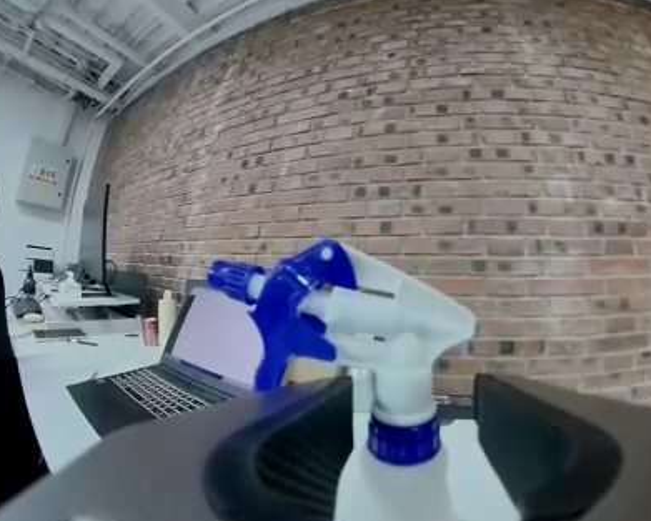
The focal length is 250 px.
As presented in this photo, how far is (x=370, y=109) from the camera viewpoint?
0.805 metres

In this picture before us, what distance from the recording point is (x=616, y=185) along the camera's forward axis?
39.8 cm

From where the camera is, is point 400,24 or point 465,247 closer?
point 465,247

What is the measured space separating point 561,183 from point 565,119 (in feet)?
0.799

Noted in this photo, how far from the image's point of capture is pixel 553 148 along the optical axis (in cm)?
50.4

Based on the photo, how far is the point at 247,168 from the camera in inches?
40.90

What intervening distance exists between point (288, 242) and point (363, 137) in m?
0.443

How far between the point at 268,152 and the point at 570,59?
4.023ft

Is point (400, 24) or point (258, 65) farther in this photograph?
point (258, 65)

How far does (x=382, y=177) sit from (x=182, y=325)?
0.716 metres

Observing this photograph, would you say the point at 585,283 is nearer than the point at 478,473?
No

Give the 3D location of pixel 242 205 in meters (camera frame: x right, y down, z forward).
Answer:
(-0.336, -0.214, 1.025)

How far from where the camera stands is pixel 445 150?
66.9cm

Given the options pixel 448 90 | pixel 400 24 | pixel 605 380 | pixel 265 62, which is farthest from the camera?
pixel 265 62

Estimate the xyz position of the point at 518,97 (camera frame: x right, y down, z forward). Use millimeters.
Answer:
(589, -550, 560)

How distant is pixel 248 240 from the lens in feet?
3.235

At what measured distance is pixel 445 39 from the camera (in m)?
0.694

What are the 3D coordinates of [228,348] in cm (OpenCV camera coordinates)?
(-22.3, 19.5, 57.1)

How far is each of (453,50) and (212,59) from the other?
4.841 ft

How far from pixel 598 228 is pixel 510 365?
0.484 metres

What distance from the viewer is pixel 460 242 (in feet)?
2.066

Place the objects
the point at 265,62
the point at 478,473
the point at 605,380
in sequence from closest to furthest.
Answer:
the point at 478,473
the point at 605,380
the point at 265,62

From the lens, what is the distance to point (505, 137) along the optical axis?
1.904ft
